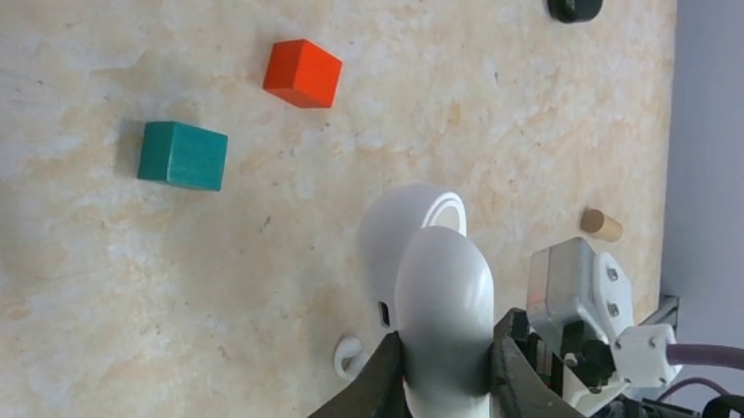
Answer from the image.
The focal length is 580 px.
gripper opening for the red cube @ (302, 73) - 0.04 m
the teal cube @ (182, 155) width - 0.03 m
nearer to lens (the single case / the teal cube @ (182, 155)) - The single case
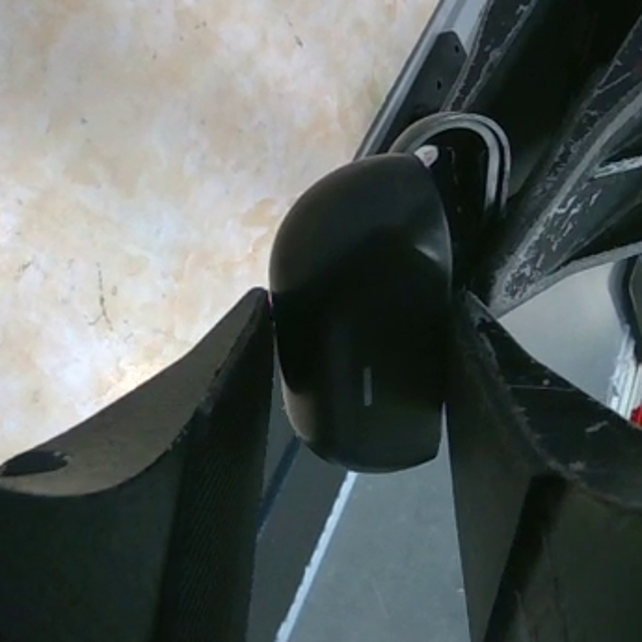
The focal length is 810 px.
gripper opening for the case - 0.03 m
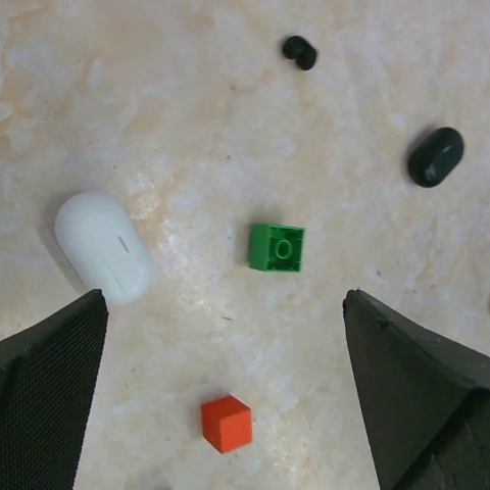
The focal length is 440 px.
gripper opening for the shut black charging case - 0.04 m
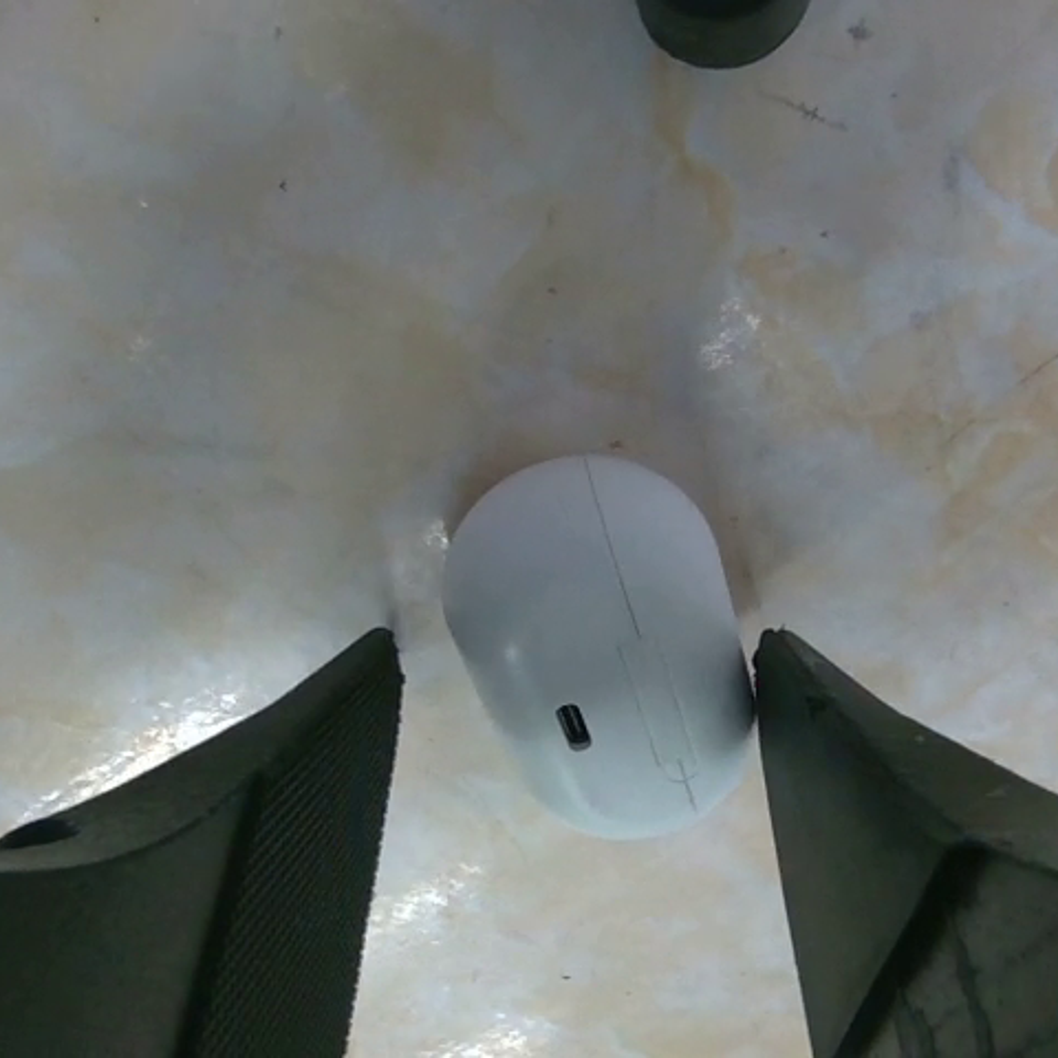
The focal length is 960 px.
gripper opening for the charging case - 0.04 m
